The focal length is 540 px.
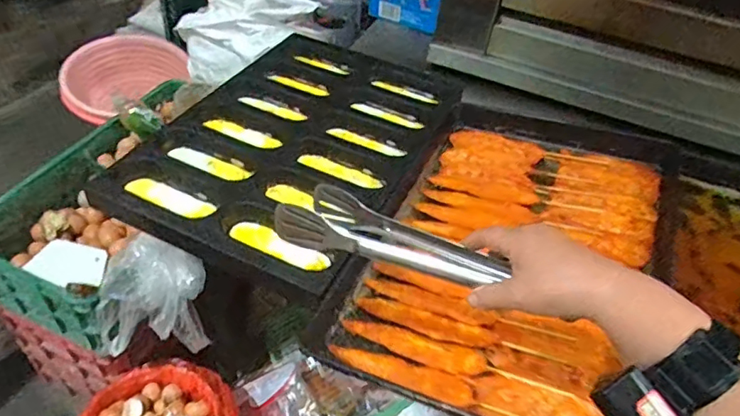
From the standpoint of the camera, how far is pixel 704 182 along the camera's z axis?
1023 millimetres

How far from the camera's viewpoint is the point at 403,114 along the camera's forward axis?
3.425 feet

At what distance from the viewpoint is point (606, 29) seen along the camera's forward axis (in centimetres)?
112.7

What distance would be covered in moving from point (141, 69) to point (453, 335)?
4.536 ft

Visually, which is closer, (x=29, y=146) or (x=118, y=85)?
(x=118, y=85)

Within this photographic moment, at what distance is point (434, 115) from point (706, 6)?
571mm

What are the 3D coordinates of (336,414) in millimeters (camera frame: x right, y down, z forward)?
(-82, 512, 1340)

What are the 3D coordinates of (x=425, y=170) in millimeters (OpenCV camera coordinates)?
(97, -67, 955)

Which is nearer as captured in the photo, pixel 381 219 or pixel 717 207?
pixel 381 219

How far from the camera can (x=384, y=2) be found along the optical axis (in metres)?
1.40

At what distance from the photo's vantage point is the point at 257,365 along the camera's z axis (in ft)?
4.64

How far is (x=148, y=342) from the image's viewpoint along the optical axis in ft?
3.83

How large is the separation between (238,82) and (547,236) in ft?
2.62

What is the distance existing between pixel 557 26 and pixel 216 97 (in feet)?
2.40

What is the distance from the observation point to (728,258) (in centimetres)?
91.0

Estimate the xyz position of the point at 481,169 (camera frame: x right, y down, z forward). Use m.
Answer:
(0.195, -0.068, 0.943)

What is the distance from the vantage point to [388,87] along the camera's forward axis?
3.675ft

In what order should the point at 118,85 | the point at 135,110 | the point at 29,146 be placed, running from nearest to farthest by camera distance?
the point at 135,110 → the point at 118,85 → the point at 29,146

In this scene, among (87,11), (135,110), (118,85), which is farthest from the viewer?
(87,11)

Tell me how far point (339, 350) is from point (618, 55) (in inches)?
35.10

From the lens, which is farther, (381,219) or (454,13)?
(454,13)

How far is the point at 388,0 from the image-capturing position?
54.63 inches

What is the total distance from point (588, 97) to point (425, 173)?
502 mm
